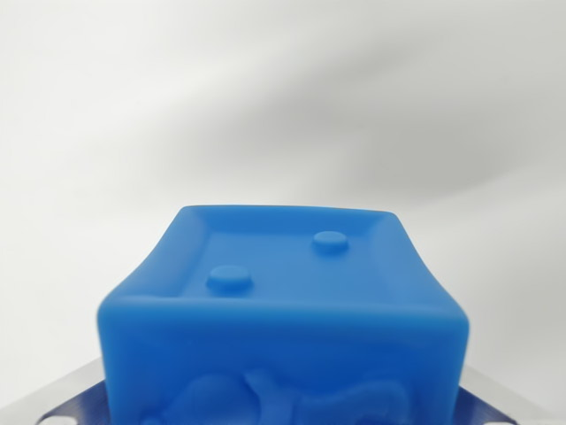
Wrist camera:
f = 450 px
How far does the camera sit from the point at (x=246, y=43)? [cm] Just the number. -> 21.1
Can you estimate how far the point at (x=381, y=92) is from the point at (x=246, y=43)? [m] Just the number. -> 0.068
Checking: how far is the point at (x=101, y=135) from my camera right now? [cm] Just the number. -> 22.5
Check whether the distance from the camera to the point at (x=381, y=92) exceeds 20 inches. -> no
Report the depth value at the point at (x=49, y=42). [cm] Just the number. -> 21.2
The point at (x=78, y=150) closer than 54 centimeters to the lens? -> yes
